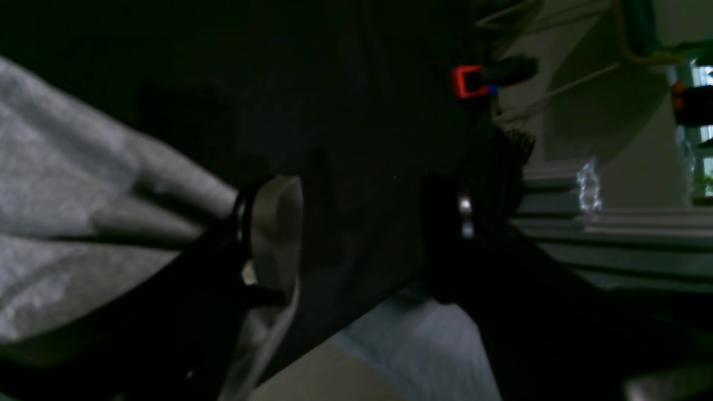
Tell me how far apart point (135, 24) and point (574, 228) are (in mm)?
363

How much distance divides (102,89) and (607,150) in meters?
1.992

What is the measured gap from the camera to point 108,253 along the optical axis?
11.9 centimetres

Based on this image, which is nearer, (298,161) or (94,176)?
(94,176)

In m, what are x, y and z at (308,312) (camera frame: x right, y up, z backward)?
(-0.032, -0.073, -0.200)

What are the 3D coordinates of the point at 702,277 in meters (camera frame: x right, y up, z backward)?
(0.281, -0.062, -0.243)

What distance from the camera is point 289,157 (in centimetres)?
19.4

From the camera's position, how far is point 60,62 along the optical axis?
126 mm

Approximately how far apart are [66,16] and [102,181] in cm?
7.6

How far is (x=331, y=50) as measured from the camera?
0.214 m

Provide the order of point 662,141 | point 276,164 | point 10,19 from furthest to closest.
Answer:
point 662,141 > point 276,164 > point 10,19

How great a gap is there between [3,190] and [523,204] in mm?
361

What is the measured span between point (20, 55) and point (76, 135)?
47mm

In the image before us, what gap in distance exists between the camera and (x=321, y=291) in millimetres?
205

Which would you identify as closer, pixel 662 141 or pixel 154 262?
pixel 154 262

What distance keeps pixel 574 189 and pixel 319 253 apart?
0.243 m

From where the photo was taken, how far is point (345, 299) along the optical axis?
21.4 centimetres

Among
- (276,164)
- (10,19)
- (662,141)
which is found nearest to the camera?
(10,19)

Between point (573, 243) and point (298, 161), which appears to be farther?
point (573, 243)

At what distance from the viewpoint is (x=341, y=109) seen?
218 mm

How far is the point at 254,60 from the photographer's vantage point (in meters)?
0.181

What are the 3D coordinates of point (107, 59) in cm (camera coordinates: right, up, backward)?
(-11.3, 6.4, -13.7)

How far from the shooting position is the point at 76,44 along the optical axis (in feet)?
0.425
